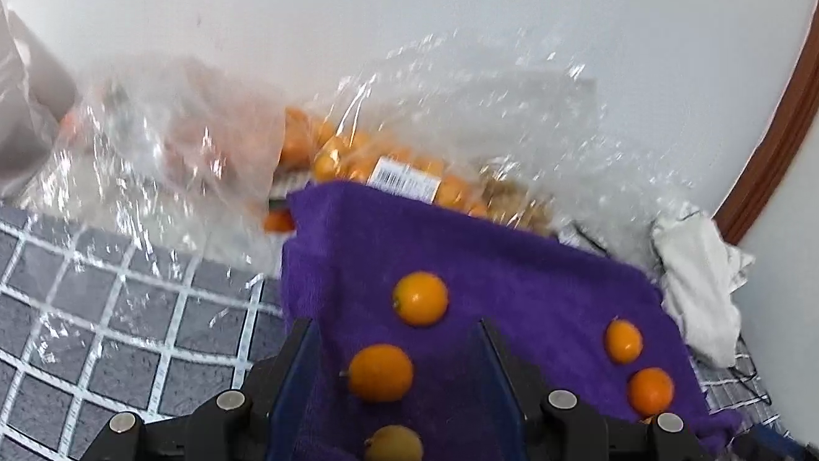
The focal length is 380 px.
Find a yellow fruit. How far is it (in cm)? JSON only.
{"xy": [420, 298], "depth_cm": 22.6}
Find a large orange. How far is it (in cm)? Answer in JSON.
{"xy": [651, 388], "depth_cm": 22.9}
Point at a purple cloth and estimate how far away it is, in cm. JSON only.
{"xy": [551, 298], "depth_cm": 30.9}
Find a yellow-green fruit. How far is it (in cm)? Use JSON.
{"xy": [393, 449], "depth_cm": 15.2}
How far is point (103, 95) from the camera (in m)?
0.20
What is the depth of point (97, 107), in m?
0.20
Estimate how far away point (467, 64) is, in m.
0.33
